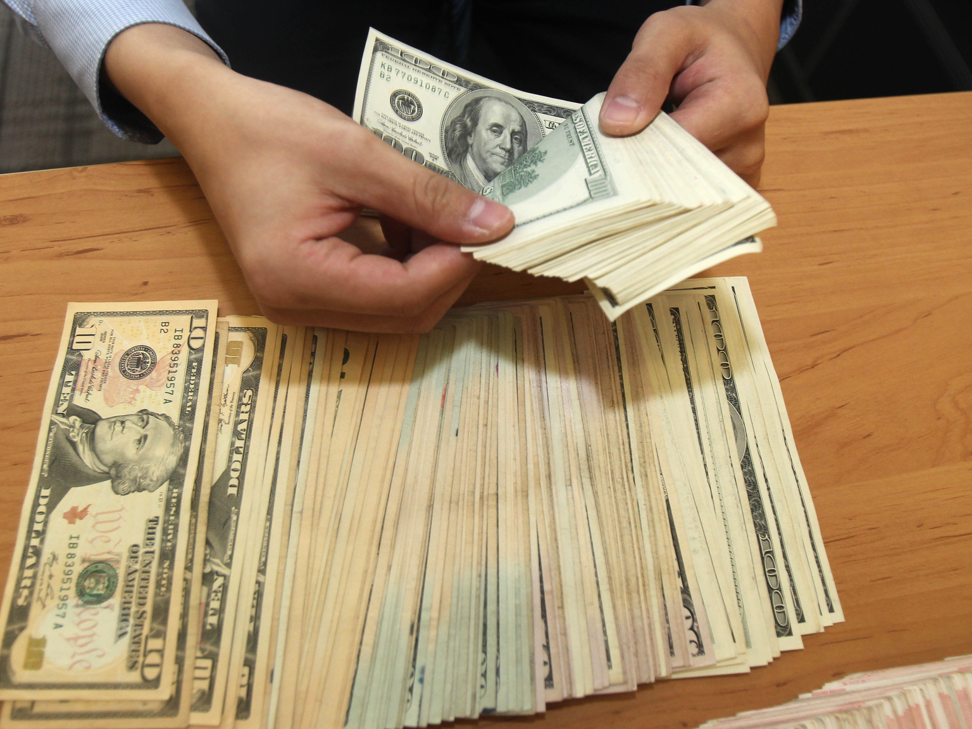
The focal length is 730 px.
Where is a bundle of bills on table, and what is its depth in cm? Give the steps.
Pixel: (402, 519)
Edges: (16, 550), (801, 481)
Size in the image = √((801 - 16)² + (550 - 481)²) = 788 px
Real size ≈ 28.6 cm
Depth = focal length × real size / size in the image = 730 × 28.6 / 788 = 26.5 cm
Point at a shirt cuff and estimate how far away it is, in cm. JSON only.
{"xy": [102, 16], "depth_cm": 29.0}
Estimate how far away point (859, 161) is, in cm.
35.6
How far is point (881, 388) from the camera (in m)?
0.307
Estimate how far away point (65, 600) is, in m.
0.253
